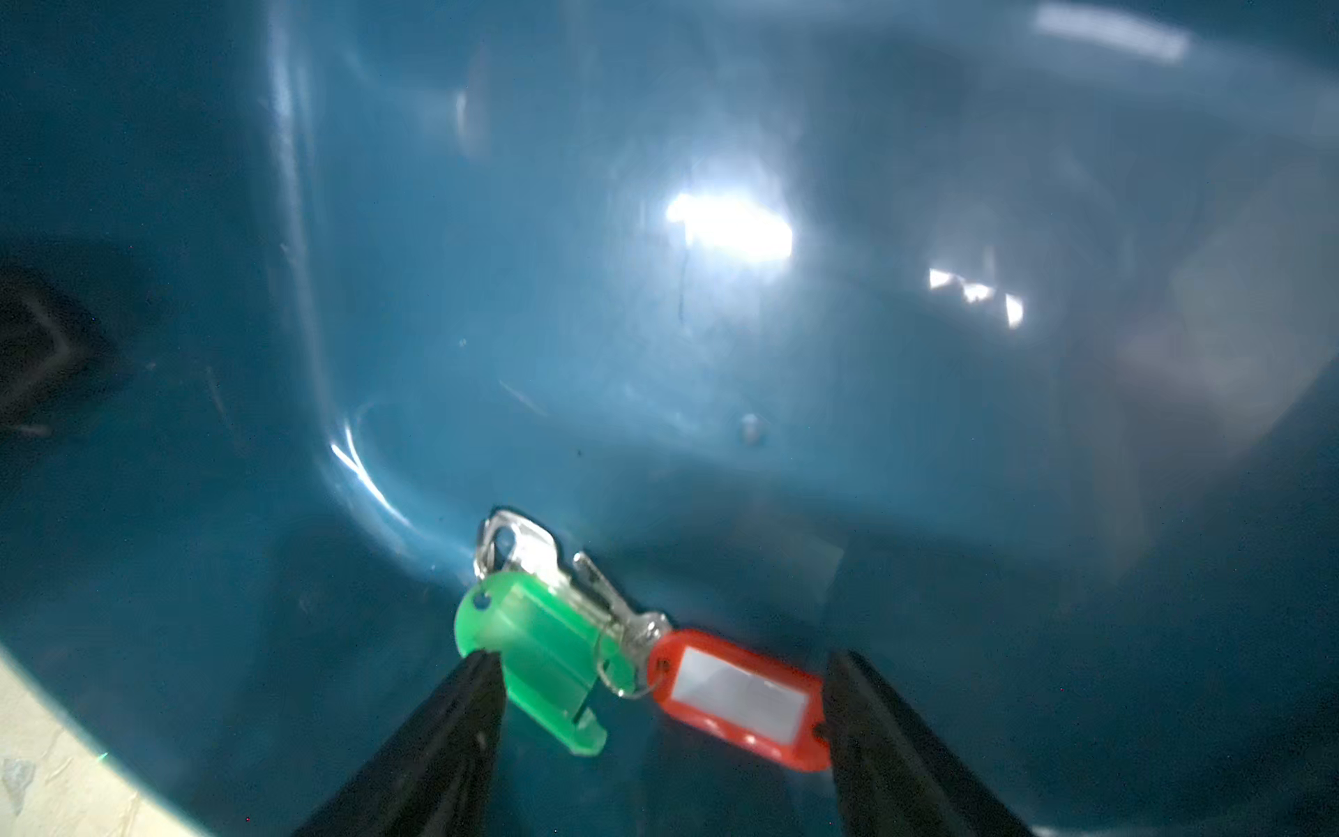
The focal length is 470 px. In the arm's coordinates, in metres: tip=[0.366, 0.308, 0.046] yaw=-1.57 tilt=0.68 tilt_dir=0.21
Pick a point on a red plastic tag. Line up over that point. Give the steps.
Red plastic tag: at (740, 695)
Going straight down, the gripper lands at: (675, 660)
Offset right in the picture: about 0.015 m
Offset up in the picture: about -0.007 m
Picture right, in the arm's axes = (cos(yaw), sin(yaw)) = (cos(-1.57), sin(-1.57)) = (0.001, -1.000)
Picture up, in the arm's axes = (-sin(yaw), cos(yaw)) = (1.000, 0.001)
Move = offset right * picture right + offset up * picture up = 0.015 * (0.001, -1.000) + (-0.007) * (1.000, 0.001) = (-0.007, -0.015) m
Goal = tip + move = (0.366, 0.308) + (-0.007, -0.015) = (0.359, 0.293) m
Length of the move = sqrt((-0.007)^2 + (-0.015)^2) = 0.017 m
Lined up to begin with (within 0.02 m)? 0.017 < 0.02, so yes
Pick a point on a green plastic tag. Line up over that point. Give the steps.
Green plastic tag: at (528, 646)
Going straight down, the gripper lands at: (675, 660)
Offset right in the picture: about -0.032 m
Offset up in the picture: about 0.003 m
Picture right, in the arm's axes = (cos(yaw), sin(yaw)) = (cos(-1.57), sin(-1.57)) = (0.001, -1.000)
Picture up, in the arm's axes = (-sin(yaw), cos(yaw)) = (1.000, 0.001)
Move = offset right * picture right + offset up * picture up = -0.032 * (0.001, -1.000) + 0.003 * (1.000, 0.001) = (0.003, 0.032) m
Goal = tip + move = (0.366, 0.308) + (0.003, 0.032) = (0.369, 0.340) m
Length of the move = sqrt(0.003^2 + 0.032^2) = 0.032 m
Lined up to begin with (within 0.02 m)? 0.032 >= 0.02, so no
